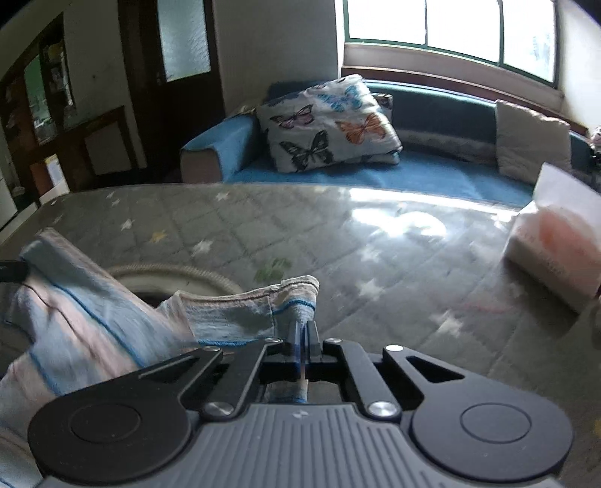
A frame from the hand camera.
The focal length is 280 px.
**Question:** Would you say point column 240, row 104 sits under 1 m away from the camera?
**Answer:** no

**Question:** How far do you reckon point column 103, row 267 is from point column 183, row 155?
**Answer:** 0.94 m

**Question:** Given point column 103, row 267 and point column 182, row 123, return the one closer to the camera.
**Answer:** point column 103, row 267

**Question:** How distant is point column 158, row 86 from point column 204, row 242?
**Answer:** 2.40 m

